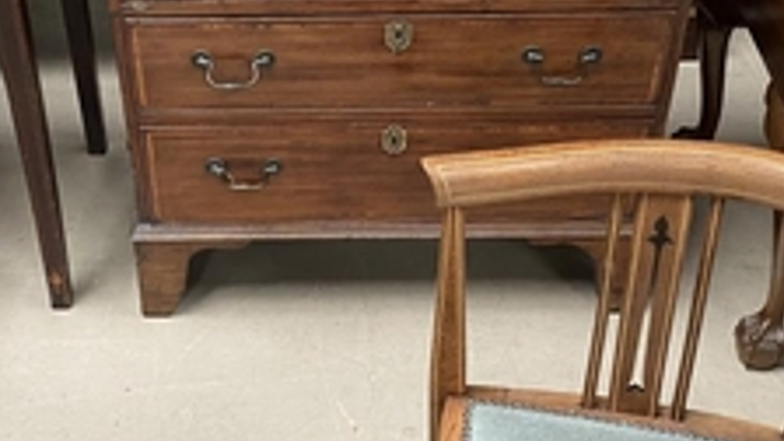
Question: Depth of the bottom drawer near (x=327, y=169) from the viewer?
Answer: Roughly 2.37 m.

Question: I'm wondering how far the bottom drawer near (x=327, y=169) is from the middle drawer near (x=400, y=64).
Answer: Roughly 0.21 m.

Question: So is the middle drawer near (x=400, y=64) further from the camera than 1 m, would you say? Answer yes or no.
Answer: Yes.

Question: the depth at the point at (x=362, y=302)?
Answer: Roughly 2.56 m.

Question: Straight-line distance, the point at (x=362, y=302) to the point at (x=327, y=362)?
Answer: Roughly 0.15 m.

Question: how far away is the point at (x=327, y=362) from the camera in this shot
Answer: Roughly 2.46 m.

